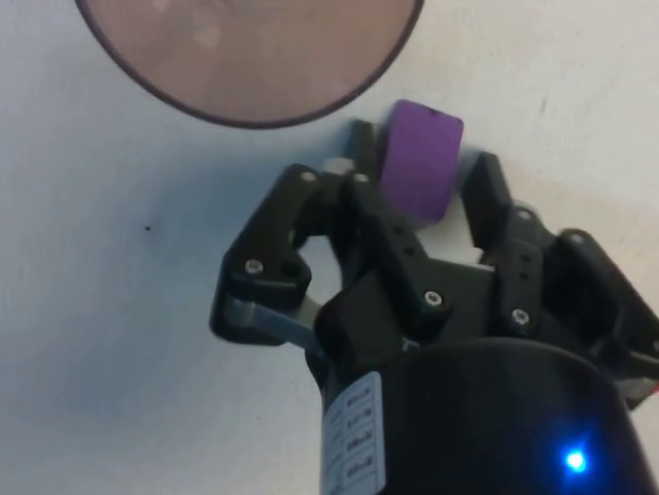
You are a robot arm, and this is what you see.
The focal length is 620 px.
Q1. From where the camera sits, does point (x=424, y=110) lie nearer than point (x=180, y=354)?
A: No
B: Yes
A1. B

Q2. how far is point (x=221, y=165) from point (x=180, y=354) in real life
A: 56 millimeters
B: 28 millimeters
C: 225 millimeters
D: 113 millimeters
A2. D

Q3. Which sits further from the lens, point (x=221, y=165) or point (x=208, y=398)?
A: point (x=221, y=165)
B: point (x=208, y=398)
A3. B

